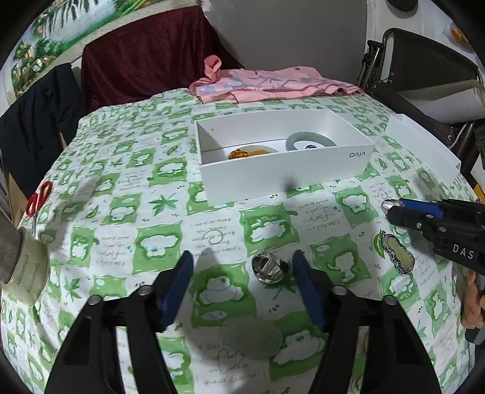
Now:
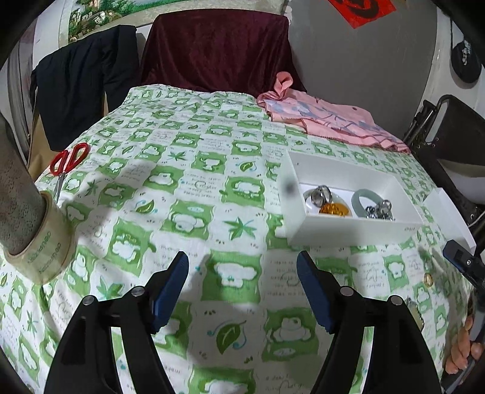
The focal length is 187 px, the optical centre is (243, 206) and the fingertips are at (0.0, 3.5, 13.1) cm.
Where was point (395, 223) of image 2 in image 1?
[329, 149]
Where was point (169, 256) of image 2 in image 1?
[108, 244]
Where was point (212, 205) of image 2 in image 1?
[141, 192]
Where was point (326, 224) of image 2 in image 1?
[235, 170]
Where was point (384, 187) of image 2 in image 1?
[325, 124]
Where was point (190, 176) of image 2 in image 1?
[124, 175]
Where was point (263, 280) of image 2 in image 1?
[184, 244]
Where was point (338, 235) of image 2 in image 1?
[261, 179]
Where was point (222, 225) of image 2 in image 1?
[148, 205]
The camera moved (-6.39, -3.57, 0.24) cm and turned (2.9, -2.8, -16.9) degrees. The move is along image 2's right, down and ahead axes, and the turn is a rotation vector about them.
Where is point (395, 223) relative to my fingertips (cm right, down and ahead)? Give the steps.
In image 1: (329, 149)
Lens distortion: too large to triangulate
Depth by eye ≈ 14.7 cm
Right of the camera ≈ 15.9 cm
Down from the camera ≈ 1.8 cm
From the fingertips = (right, down, depth) - fingertips = (15.9, 1.8, 14.7) - (0.0, 3.5, 13.1) = (15.9, -1.7, 1.6) cm
Between the fingers? no
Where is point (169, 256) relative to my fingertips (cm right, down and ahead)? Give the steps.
In image 1: (108, 244)
Lens distortion: too large to triangulate
Depth by eye ≈ 14.1 cm
Right of the camera ≈ -6.1 cm
Down from the camera ≈ 4.1 cm
From the fingertips = (right, down, depth) - fingertips = (-6.1, 4.1, 14.1) - (0.0, 3.5, 13.1) = (-6.1, 0.6, 1.0) cm
Between the fingers? no
